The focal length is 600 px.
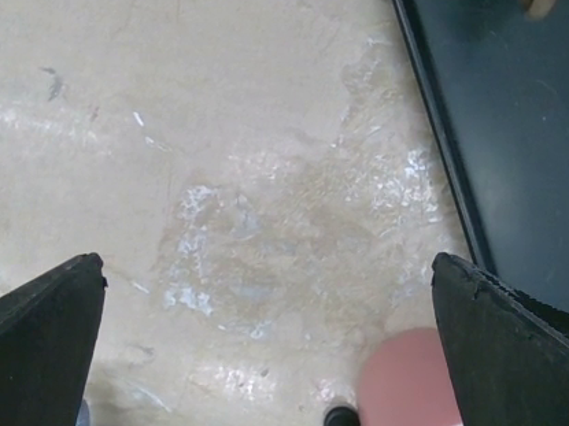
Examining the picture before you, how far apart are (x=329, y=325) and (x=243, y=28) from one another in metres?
0.180

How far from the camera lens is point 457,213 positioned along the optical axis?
343 millimetres

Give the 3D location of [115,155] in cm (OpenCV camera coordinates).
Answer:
(-9.9, -3.4, 34.8)

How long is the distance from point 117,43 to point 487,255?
246 millimetres

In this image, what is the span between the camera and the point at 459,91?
1.108 feet

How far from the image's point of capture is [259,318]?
350mm

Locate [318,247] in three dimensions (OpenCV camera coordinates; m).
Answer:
(0.020, 0.020, 0.347)

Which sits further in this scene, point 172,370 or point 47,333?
point 172,370

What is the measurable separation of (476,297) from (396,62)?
24.0 centimetres

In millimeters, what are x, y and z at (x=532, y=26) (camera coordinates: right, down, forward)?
(140, -105, 334)

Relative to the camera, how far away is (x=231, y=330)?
35.1cm

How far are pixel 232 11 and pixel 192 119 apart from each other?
0.219 feet

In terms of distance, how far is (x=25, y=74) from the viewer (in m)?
0.347

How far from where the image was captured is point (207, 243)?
34.9cm

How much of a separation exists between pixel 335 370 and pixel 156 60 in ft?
0.684

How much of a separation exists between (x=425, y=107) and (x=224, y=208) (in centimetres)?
12.6

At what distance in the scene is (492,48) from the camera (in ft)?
1.102

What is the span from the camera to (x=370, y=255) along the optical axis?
0.346 metres

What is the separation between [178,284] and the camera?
1.151 ft

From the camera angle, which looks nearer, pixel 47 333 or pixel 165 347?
pixel 47 333
